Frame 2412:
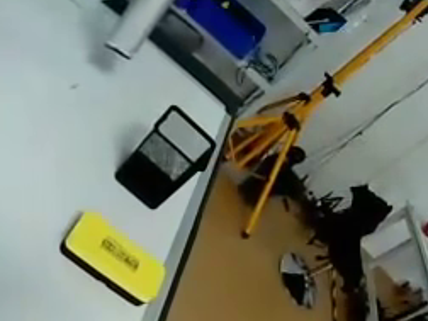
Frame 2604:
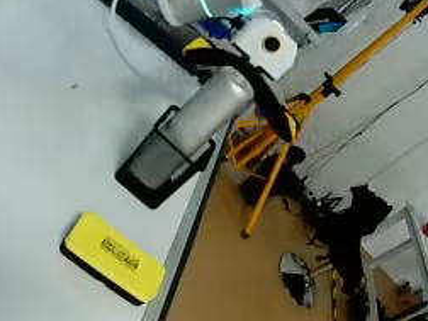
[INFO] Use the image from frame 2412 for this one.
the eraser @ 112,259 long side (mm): 112
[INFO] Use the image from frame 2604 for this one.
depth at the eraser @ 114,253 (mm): 358
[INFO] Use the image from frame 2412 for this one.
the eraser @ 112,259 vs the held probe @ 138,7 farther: held probe
